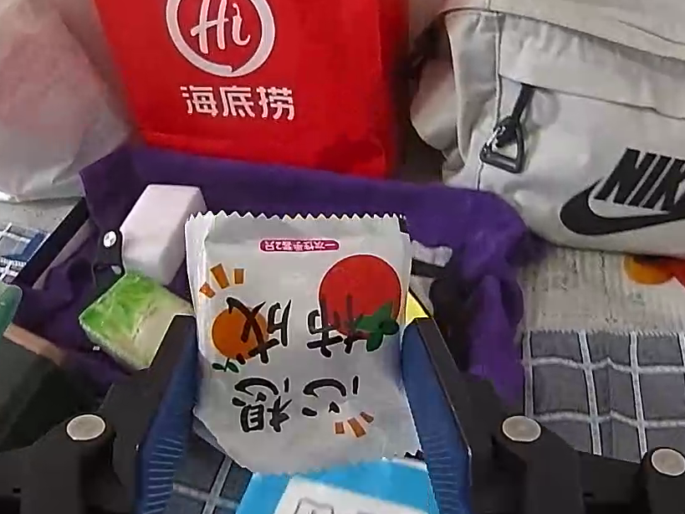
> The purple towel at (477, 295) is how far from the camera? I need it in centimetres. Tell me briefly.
30.5 cm or so.
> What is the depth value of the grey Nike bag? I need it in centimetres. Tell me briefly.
29.2 cm or so.
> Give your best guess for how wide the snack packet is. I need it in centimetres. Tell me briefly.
4.4 cm, roughly.
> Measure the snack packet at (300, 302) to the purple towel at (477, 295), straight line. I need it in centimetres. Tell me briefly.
Best guess: 23.1 cm.
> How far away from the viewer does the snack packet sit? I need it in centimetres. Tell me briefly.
Approximately 10.5 cm.
